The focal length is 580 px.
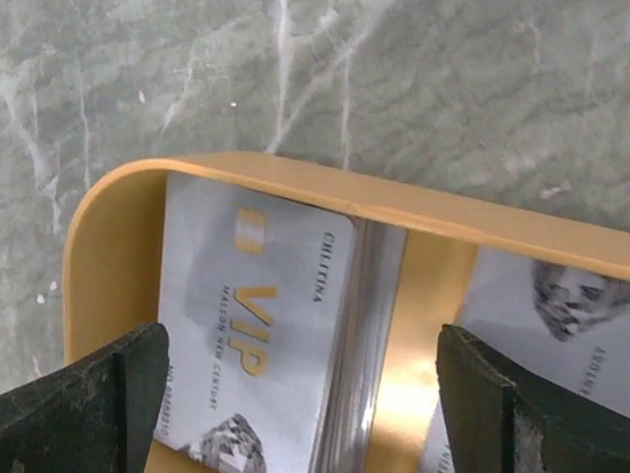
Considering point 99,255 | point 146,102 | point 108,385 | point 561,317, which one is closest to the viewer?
point 108,385

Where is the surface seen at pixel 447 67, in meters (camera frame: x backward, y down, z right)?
(-0.145, -0.042, 0.033)

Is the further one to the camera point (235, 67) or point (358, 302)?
point (235, 67)

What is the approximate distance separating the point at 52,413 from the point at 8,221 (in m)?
0.162

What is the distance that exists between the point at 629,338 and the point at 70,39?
0.623 feet

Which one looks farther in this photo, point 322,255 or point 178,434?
point 178,434

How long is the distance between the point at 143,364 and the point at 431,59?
10.3 cm

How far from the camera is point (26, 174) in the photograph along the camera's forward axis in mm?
220

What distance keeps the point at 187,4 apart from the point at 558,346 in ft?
0.460

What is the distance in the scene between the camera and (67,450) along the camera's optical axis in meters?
0.095

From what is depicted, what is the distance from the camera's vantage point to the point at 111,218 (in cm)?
15.8

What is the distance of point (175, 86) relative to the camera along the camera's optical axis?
0.597 ft

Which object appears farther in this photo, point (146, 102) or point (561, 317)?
point (146, 102)

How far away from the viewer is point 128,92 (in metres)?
0.190

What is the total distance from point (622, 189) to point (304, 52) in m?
0.088

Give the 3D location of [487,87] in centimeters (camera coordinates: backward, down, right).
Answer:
(-14.2, -3.6, 4.2)

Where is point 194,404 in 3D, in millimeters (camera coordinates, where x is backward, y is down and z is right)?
(-167, 49, -35)

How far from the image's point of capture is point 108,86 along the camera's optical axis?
0.194m

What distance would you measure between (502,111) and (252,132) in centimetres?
7.1

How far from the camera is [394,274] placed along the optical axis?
160 mm

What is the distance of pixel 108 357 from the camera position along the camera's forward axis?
0.121 metres

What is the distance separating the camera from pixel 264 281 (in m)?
0.147

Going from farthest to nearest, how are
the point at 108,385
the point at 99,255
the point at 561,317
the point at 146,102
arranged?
the point at 146,102
the point at 99,255
the point at 561,317
the point at 108,385
